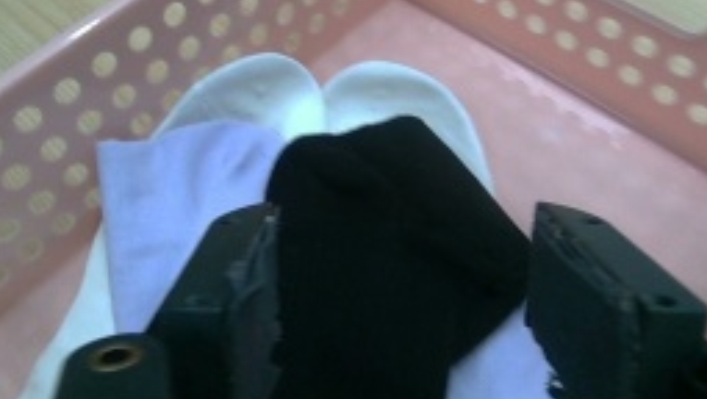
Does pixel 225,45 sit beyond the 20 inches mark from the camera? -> no
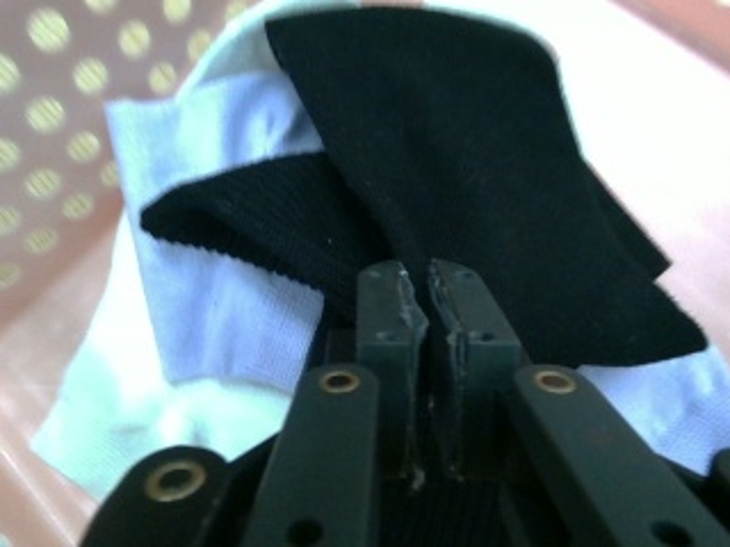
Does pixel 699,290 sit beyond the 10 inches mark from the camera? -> no
